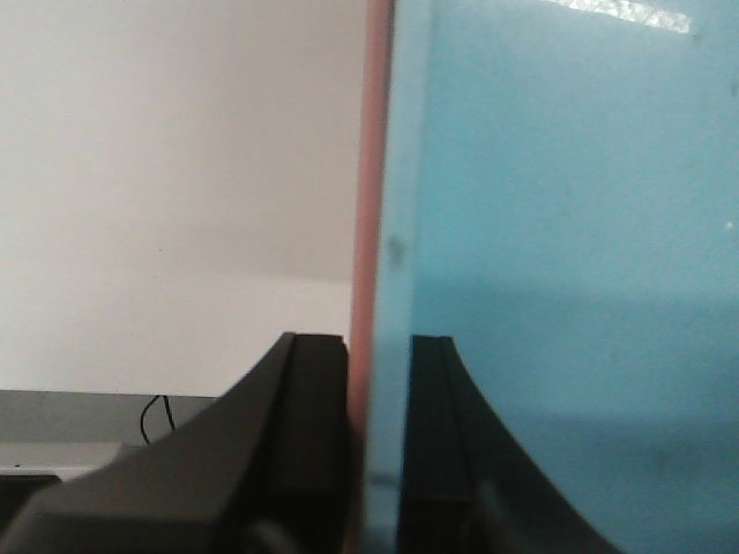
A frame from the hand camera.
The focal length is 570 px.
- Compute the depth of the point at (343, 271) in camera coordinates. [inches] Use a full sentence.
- Measured from the camera, the point at (343, 271) is 12.0 inches away.
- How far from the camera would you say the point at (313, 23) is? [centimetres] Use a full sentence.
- Along the camera's viewing axis, the point at (313, 23) is 27.0 centimetres out.
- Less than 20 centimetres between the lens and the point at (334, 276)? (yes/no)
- No
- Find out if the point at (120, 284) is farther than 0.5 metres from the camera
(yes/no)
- No
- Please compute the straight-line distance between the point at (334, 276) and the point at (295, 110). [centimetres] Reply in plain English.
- Straight-line distance, the point at (334, 276) to the point at (295, 110): 8.9 centimetres.
